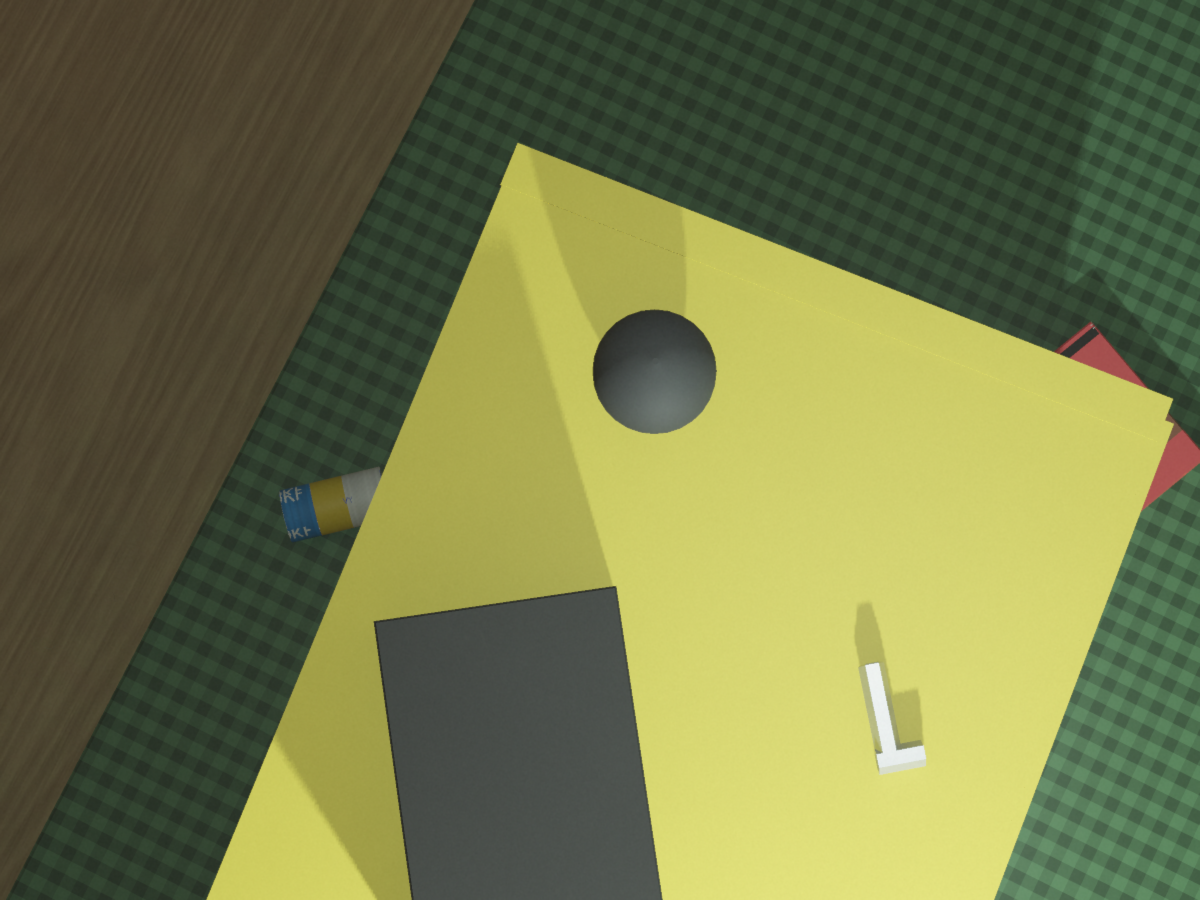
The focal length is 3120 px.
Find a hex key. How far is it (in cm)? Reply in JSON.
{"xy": [886, 724], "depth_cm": 110.5}
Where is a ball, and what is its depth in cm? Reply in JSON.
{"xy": [654, 371], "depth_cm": 108.6}
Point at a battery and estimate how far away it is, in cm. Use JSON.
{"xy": [328, 504], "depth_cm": 149.6}
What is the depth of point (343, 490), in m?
1.498
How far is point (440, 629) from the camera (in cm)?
108.1
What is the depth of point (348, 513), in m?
1.498
